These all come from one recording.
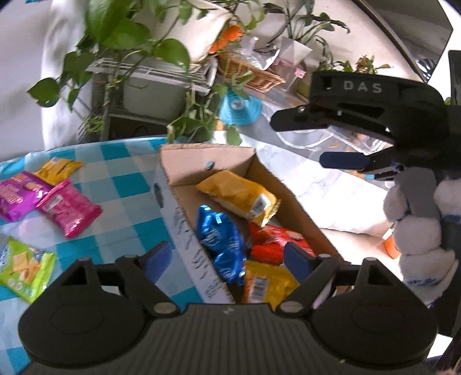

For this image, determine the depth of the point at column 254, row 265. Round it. About 21 cm
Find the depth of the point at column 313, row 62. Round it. About 66 cm
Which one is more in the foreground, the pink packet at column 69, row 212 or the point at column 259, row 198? The pink packet at column 69, row 212
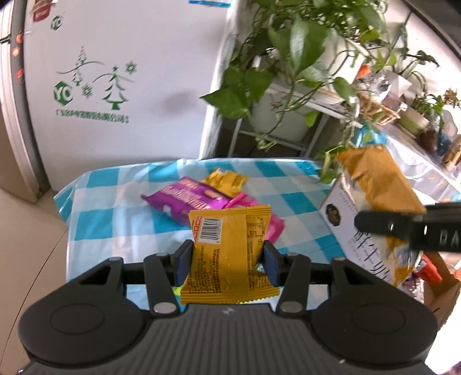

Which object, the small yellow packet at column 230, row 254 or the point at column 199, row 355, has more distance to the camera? The small yellow packet at column 230, row 254
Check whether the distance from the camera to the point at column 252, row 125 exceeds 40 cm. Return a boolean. True
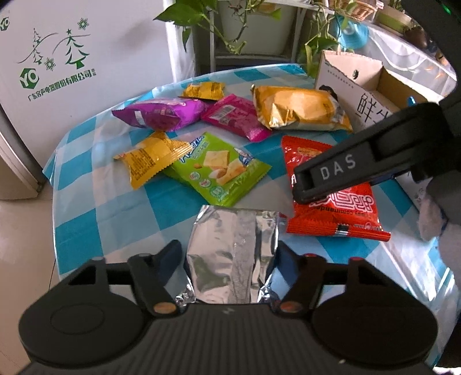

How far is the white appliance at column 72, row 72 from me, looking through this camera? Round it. About 29 cm
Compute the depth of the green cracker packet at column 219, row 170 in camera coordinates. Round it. About 19 cm
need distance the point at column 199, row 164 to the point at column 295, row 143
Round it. About 9 cm
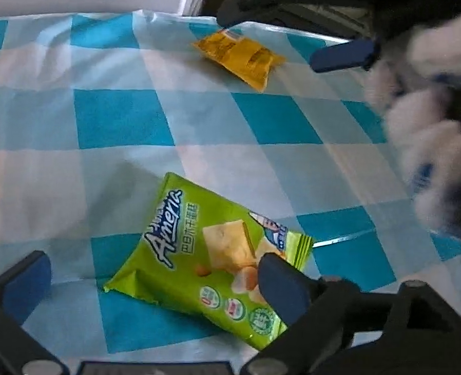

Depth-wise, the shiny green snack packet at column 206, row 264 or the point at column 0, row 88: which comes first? The shiny green snack packet at column 206, row 264
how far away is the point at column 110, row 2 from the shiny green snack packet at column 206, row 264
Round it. About 28 cm
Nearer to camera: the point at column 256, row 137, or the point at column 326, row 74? The point at column 256, row 137
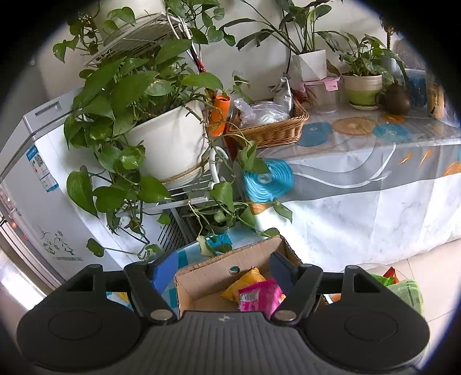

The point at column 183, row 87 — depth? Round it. About 37 cm
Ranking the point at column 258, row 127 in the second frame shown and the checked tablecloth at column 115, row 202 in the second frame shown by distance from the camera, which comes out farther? The point at column 258, row 127 in the second frame shown
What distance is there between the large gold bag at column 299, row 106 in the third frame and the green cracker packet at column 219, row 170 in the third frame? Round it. About 12 cm
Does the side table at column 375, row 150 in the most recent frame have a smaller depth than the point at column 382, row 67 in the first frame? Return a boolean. True
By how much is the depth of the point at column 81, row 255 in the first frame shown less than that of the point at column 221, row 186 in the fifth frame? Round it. 16 cm
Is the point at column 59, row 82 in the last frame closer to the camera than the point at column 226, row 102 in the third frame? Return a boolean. False
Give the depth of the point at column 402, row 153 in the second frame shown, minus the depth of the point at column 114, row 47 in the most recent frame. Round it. 7 cm
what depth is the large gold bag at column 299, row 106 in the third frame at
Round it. About 21 cm
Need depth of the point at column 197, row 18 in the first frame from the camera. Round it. About 23 cm
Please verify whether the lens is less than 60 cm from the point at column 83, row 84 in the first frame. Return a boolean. True
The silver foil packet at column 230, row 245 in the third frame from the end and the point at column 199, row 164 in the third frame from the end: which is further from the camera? The point at column 199, row 164 in the third frame from the end
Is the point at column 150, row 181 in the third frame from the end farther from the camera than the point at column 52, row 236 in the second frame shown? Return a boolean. False
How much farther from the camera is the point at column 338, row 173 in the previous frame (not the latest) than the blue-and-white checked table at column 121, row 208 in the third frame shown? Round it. 7 cm
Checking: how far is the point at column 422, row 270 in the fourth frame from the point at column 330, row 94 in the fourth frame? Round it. About 17 cm
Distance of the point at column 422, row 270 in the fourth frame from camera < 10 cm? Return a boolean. False
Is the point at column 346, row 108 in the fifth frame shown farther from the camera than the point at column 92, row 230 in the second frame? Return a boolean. True
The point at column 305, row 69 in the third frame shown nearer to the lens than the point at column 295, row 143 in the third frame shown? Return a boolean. False
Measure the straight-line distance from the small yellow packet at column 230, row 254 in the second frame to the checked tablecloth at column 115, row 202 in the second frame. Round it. About 23 cm
